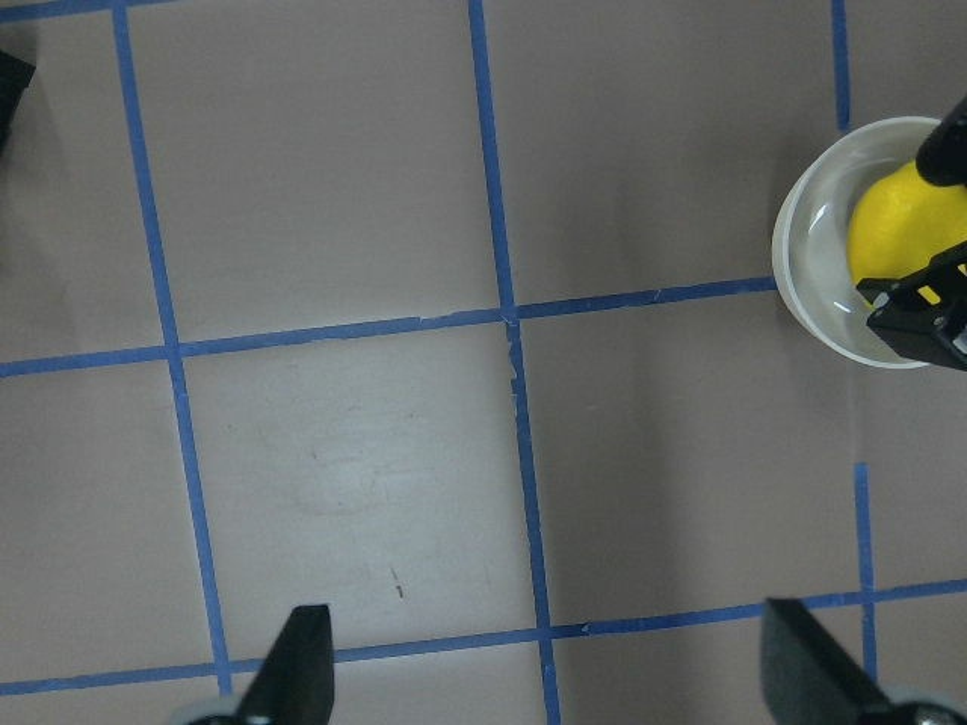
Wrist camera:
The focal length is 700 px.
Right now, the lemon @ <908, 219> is 14.3 inches from the gripper tips.
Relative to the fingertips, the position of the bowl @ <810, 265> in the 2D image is higher.
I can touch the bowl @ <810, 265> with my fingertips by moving 8.1 inches right, 3.5 inches up and 13.1 inches forward.
